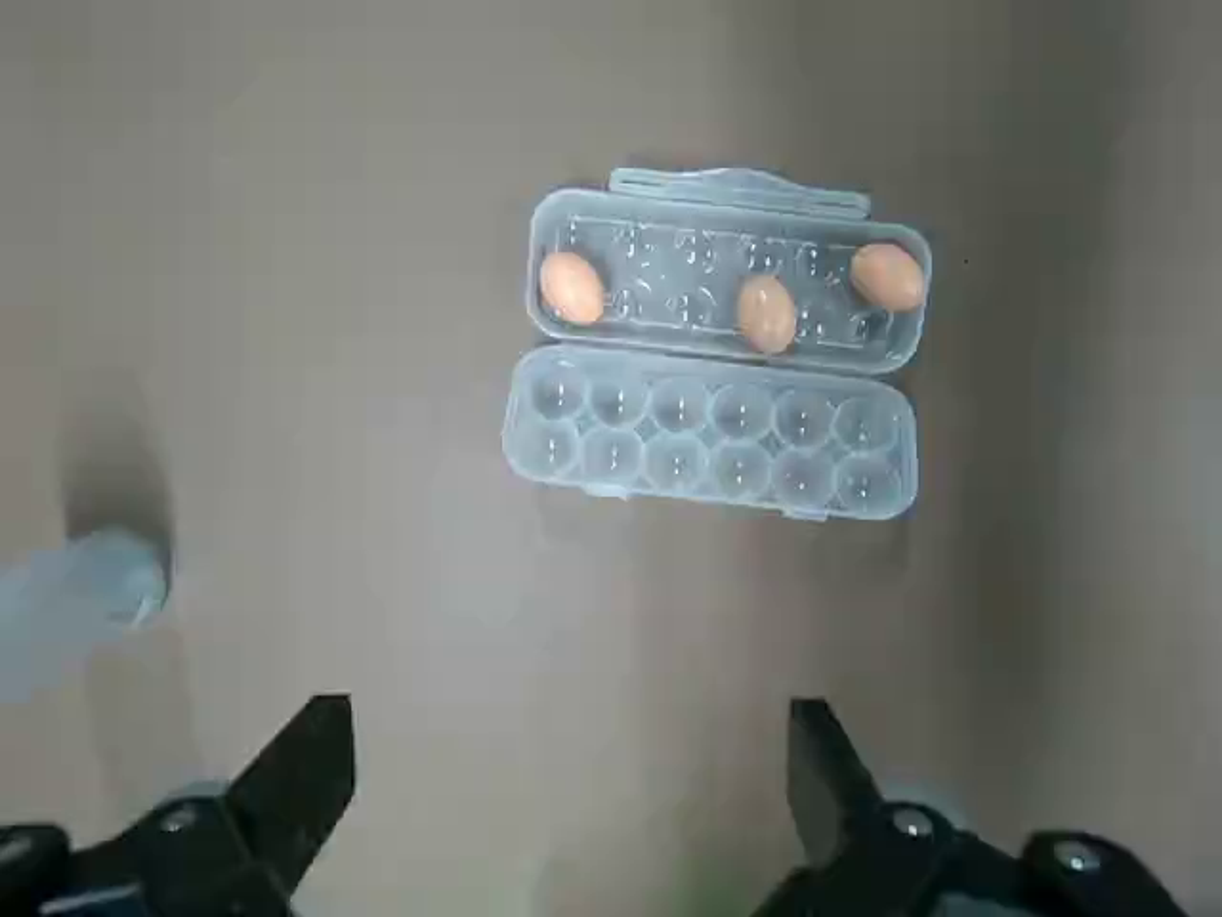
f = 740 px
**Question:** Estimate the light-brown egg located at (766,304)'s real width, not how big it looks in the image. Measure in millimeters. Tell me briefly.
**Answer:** Close to 42 millimetres.

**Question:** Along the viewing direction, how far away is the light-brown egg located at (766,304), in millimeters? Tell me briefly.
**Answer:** I'd estimate 545 millimetres.

